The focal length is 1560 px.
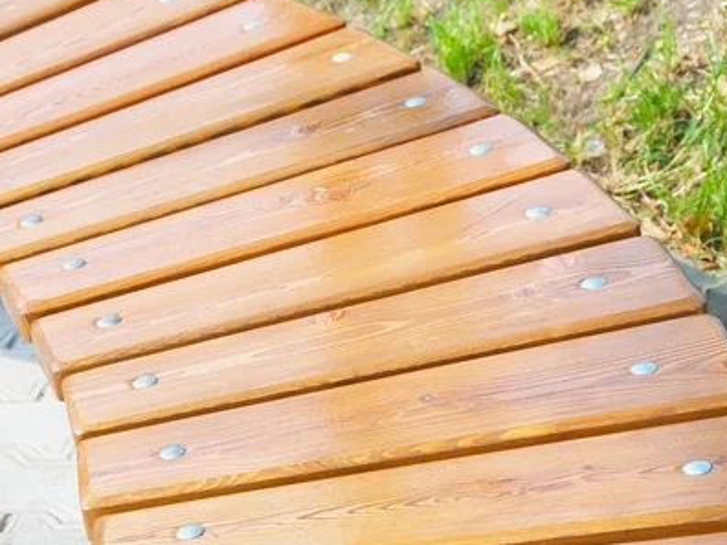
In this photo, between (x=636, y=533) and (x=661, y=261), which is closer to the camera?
(x=636, y=533)

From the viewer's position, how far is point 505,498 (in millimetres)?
2066

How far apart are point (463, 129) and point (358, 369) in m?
0.77

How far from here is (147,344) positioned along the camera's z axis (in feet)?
8.31

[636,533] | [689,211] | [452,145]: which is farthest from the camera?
[689,211]

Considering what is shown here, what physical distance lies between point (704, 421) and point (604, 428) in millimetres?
135

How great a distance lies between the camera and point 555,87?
4.24 metres

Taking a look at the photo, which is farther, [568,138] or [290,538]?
[568,138]

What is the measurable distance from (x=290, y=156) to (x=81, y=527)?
3.44ft

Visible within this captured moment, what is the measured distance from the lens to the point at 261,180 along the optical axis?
292cm

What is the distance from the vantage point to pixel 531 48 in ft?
14.2

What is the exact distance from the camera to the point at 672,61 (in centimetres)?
408

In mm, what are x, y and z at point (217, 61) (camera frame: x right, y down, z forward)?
(-311, -450, 3333)

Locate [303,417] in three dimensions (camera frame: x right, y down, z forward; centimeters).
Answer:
(-9, 21, 230)

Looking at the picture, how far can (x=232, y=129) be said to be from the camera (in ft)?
10.2

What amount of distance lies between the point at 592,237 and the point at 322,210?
0.50 m

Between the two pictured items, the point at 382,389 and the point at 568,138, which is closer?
the point at 382,389

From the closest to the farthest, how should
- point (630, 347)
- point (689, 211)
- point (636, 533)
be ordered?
point (636, 533)
point (630, 347)
point (689, 211)

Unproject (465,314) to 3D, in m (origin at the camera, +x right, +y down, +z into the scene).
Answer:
(0.16, 0.07, 2.46)

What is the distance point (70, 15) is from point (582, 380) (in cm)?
183

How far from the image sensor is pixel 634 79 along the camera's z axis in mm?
4006

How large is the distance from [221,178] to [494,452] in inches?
38.9

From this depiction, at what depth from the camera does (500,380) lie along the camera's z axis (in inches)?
90.6
